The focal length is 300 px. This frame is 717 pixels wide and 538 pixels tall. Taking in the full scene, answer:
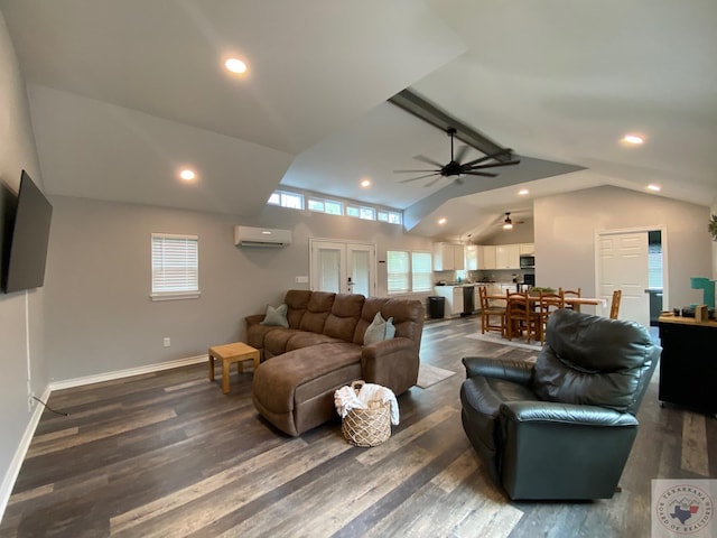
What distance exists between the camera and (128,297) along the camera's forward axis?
4.13 m

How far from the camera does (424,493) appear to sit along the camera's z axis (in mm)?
1871

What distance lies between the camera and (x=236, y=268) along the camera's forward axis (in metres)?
5.12

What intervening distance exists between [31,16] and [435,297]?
322 inches

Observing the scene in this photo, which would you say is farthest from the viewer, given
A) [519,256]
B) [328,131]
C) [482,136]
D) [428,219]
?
[519,256]

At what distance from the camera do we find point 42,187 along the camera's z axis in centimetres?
348

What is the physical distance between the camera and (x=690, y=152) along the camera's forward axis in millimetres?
2822

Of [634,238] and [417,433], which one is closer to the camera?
[417,433]

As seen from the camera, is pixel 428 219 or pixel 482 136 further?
pixel 428 219

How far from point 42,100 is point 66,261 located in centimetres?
192

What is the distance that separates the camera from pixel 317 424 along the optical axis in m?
2.63

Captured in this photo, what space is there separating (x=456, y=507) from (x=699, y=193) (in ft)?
17.7

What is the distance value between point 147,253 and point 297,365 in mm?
3042

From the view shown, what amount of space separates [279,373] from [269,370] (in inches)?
6.4

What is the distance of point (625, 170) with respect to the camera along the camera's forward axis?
14.1ft

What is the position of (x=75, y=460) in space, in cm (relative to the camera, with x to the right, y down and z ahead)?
(-211, 142, 227)

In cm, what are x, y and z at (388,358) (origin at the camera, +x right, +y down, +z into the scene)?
(30, 89, 305)

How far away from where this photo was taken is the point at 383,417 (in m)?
2.41

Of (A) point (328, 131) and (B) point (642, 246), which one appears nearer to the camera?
(A) point (328, 131)

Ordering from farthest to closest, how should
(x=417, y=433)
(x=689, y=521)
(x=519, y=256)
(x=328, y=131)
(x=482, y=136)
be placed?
1. (x=519, y=256)
2. (x=482, y=136)
3. (x=328, y=131)
4. (x=417, y=433)
5. (x=689, y=521)

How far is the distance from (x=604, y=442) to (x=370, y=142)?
4.49 meters

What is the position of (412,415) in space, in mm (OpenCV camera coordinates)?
(515, 1386, 2891)

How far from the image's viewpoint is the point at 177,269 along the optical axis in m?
4.55
